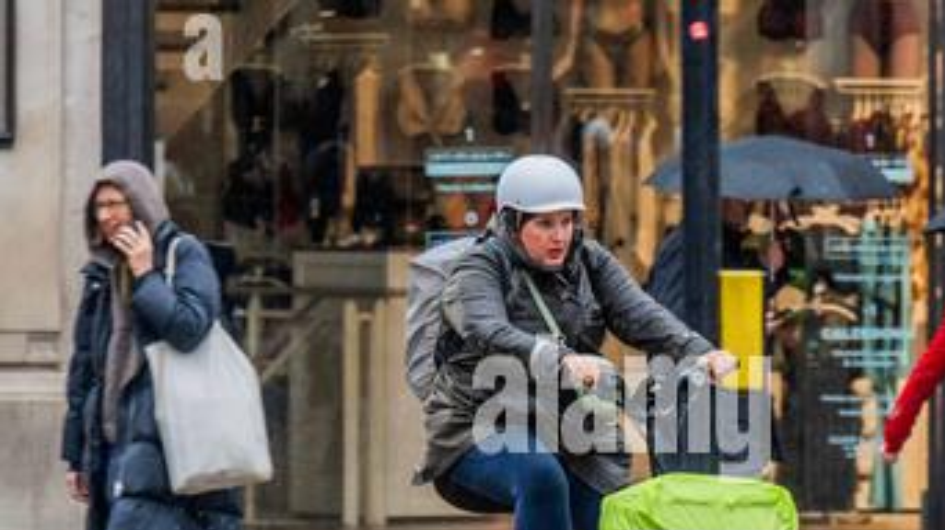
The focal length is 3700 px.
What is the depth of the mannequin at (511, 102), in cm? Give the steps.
Edges: (504, 70), (506, 136)
Real span ≈ 32.2 cm
Span in pixels = √((506 - 504)² + (136 - 70)²) = 66 px
Depth = focal length × real span / span in pixels = 3700 × 32.2 / 66 = 1805.2 cm
